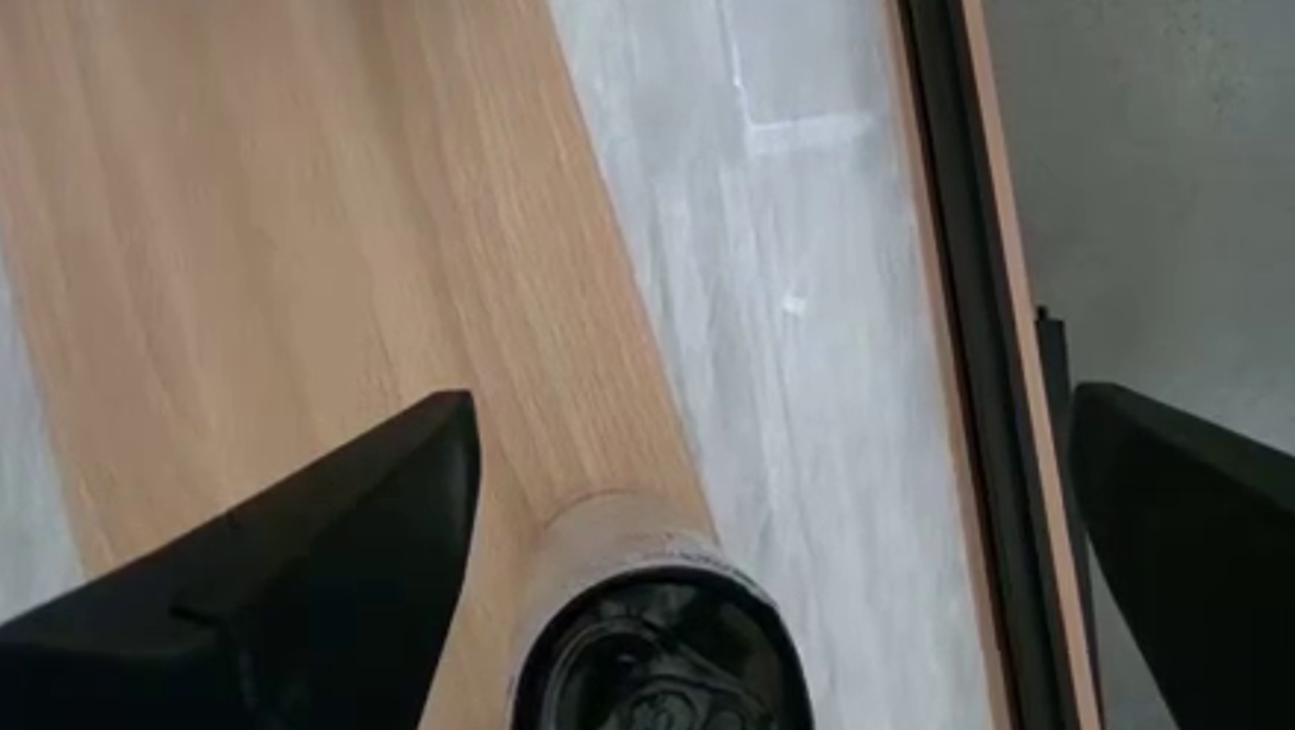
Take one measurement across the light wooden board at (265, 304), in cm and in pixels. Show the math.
Physical size: about 19.2 cm
Edge pixels: (38, 374), (604, 200)
Apparent size = sqrt((604 - 38)^2 + (374 - 200)^2) = 592 px
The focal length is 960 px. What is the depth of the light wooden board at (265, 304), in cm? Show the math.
Depth = focal length * physical size / apparent size = 960 * 19.2 / 592 = 31.1 cm
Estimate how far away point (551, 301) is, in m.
0.328
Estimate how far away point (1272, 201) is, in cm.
134.0
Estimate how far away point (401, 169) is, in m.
0.328
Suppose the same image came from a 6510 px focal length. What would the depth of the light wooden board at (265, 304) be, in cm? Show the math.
Depth = focal length * physical size / apparent size = 6510 * 19.2 / 592 = 211.1 cm
